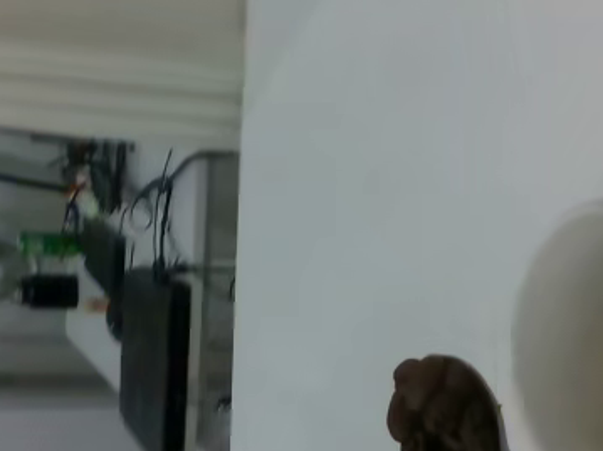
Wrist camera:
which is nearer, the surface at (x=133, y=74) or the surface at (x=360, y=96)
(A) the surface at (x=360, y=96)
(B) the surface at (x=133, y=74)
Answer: (A) the surface at (x=360, y=96)
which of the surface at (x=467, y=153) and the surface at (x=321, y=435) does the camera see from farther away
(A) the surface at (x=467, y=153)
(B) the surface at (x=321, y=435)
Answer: (B) the surface at (x=321, y=435)
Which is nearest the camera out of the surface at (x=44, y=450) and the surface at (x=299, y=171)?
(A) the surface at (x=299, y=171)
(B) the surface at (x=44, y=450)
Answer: (A) the surface at (x=299, y=171)
